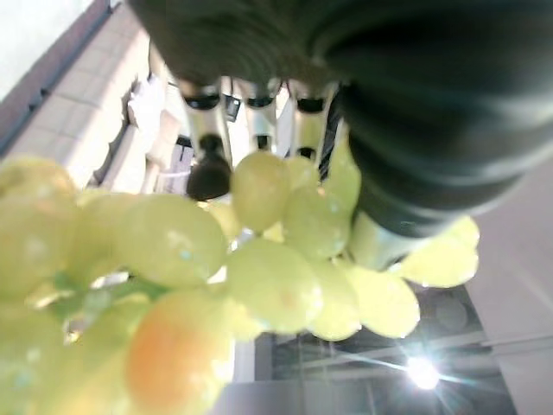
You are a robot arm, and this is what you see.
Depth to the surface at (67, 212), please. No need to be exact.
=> 3 inches.
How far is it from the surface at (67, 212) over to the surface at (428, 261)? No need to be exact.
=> 4 inches.
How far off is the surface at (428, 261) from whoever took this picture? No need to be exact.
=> 3 inches.
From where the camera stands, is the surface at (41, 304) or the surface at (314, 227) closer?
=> The surface at (41, 304).
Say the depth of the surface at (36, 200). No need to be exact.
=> 3 inches.
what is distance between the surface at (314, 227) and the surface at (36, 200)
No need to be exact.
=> 3 inches.
